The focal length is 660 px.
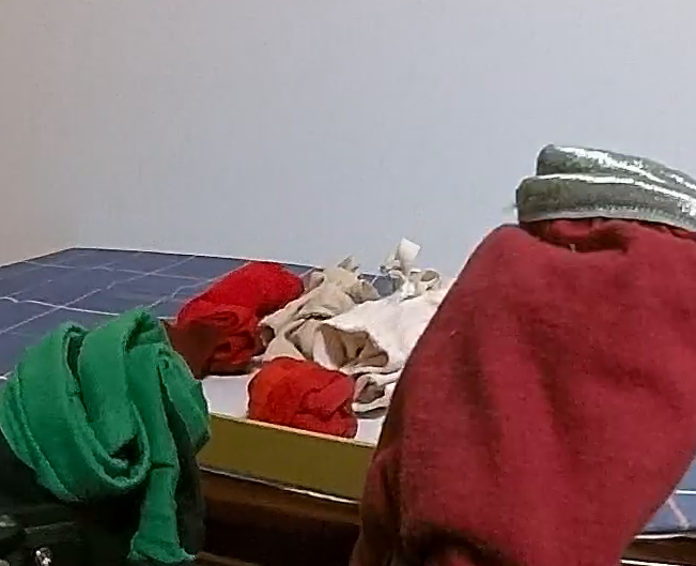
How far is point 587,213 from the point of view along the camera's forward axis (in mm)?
105

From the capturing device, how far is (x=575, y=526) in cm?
8.1

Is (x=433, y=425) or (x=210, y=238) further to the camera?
(x=210, y=238)

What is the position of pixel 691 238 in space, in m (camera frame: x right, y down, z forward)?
(0.055, -0.009, 0.097)

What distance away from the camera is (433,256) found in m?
0.75

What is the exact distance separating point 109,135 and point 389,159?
379 millimetres

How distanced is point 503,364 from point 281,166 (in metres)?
0.70

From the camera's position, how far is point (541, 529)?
0.08 m

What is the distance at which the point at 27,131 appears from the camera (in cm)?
85.2

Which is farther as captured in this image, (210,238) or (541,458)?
(210,238)

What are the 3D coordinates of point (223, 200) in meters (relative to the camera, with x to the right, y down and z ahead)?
(-0.155, -0.103, 0.801)

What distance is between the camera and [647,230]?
0.10 meters

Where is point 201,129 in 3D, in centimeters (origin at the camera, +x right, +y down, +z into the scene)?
(-18.5, -19.0, 78.9)

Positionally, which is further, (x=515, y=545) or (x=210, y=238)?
(x=210, y=238)

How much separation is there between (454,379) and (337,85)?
0.68 metres

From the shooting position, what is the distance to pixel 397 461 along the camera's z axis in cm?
10.5

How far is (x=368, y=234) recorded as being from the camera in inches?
30.15

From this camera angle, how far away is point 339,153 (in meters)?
0.75

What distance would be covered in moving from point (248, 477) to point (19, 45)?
0.84 metres

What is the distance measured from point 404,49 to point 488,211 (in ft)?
0.68

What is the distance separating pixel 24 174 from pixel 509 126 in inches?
26.29
